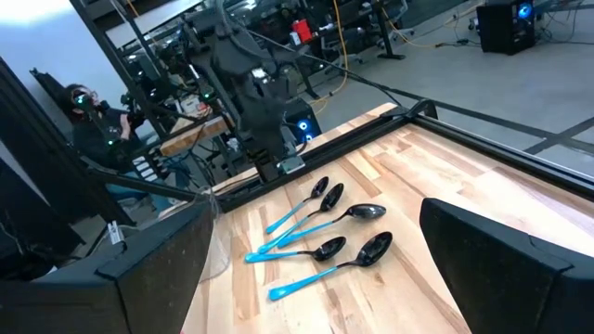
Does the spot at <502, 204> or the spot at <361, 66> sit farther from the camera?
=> the spot at <361, 66>
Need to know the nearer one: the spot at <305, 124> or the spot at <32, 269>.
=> the spot at <32, 269>
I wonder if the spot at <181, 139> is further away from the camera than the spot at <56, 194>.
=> nope
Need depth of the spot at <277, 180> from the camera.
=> 0.74 meters
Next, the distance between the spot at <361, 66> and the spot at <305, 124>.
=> 3.22 meters
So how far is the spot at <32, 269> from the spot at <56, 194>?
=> 3.32 meters
